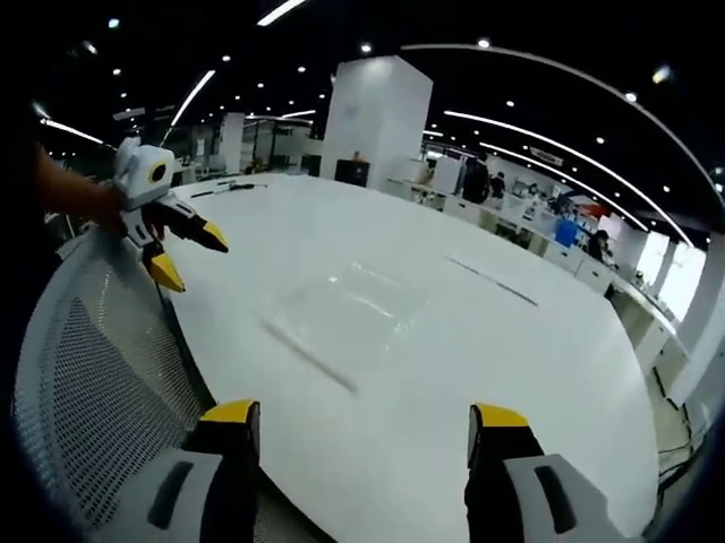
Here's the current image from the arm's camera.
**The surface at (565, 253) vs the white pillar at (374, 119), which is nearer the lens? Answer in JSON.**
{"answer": "surface at (565, 253)"}

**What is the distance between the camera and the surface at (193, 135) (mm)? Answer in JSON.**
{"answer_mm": 3719}

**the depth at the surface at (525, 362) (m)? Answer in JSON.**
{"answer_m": 0.293}

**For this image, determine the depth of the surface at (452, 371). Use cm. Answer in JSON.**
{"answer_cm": 26.8}

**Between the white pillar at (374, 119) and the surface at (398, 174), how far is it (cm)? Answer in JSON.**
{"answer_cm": 73.5}

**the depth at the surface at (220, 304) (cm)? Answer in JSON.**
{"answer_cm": 29.9}

